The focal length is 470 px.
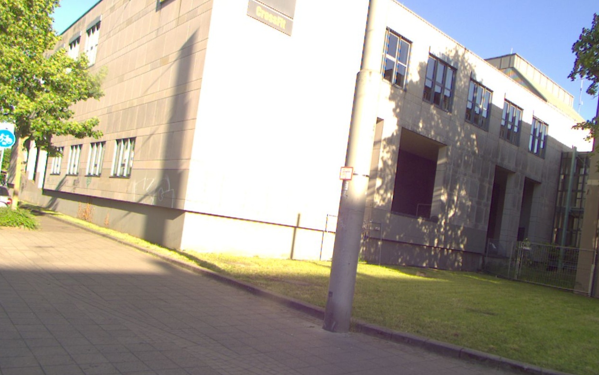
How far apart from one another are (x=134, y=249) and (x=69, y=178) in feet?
48.4

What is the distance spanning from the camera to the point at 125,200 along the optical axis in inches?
780

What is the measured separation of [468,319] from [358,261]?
3.58 metres

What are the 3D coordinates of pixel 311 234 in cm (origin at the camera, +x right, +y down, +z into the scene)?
(51, 186, 1921)

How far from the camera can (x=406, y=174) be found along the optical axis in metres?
29.5

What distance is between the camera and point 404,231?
22.8 metres

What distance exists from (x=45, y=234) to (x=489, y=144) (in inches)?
911

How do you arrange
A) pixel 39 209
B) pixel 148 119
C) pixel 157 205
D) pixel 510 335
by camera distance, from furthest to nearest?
1. pixel 39 209
2. pixel 148 119
3. pixel 157 205
4. pixel 510 335

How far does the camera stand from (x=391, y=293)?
38.9 ft

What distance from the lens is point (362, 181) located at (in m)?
7.25

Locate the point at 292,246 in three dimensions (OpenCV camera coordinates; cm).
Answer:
(-28, 226, 1860)

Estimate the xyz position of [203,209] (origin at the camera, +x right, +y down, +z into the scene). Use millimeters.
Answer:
(-3223, 723, 15954)

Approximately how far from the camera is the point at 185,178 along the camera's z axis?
1577 cm

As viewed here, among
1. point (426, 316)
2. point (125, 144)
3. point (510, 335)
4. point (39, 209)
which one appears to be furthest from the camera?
point (39, 209)

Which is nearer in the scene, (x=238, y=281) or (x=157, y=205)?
(x=238, y=281)

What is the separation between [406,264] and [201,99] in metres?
13.0

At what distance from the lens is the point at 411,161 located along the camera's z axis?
29.8 meters

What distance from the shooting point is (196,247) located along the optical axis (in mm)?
15977

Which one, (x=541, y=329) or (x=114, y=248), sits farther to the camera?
(x=114, y=248)

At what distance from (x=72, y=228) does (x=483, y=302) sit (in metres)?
16.7

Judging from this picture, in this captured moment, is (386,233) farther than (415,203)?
No

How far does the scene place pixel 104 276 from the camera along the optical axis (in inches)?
377

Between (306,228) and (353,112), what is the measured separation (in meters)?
11.7
